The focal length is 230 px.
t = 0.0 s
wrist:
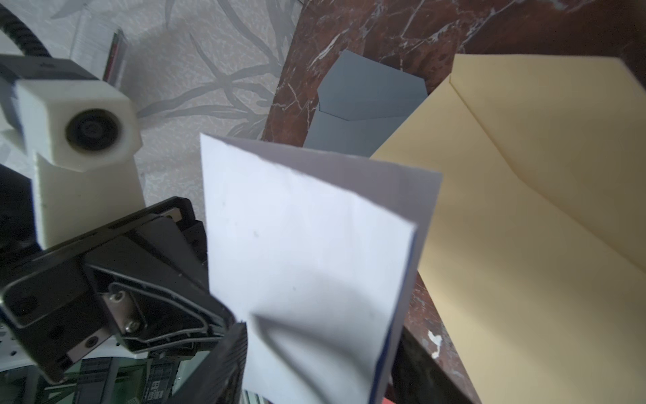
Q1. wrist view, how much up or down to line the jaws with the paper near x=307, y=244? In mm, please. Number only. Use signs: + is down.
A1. -48

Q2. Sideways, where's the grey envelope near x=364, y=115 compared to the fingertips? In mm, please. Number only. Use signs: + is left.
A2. -59

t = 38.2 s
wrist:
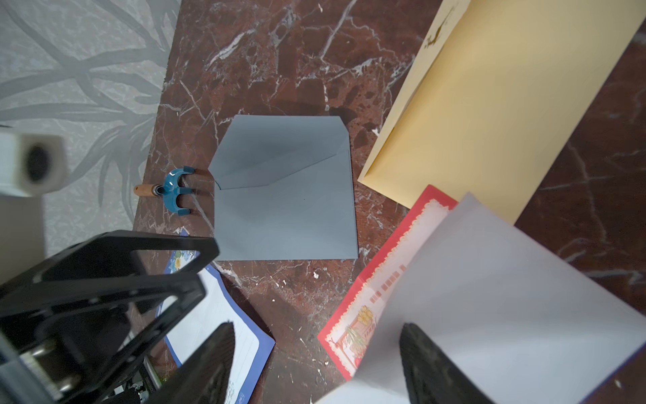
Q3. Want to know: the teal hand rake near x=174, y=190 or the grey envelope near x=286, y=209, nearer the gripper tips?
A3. grey envelope

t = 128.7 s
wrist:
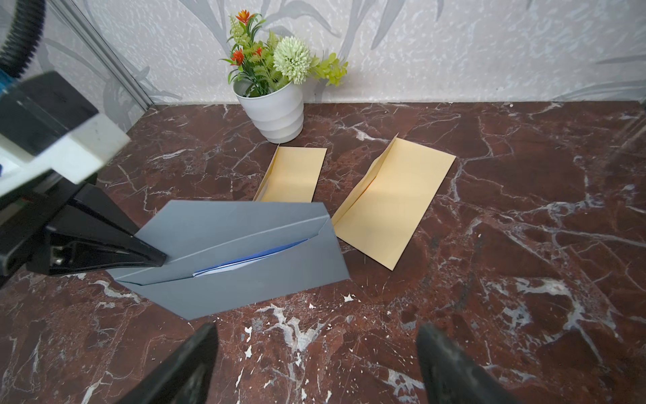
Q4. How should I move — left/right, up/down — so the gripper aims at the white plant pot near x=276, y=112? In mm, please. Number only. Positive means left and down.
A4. +78, -42

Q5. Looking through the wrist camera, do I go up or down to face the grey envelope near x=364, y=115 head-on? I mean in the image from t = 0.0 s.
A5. up

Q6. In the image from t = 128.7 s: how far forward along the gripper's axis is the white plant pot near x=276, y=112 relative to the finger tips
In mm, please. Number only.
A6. 378

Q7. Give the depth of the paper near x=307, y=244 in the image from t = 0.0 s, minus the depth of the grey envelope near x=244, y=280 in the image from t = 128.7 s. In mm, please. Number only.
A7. -188

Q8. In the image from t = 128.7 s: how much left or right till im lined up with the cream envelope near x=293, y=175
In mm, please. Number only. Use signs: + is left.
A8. +47

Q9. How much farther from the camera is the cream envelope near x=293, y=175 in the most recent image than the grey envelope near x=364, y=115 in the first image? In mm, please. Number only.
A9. 141

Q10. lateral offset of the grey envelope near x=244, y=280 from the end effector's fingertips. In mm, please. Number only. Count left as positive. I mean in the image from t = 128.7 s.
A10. +82

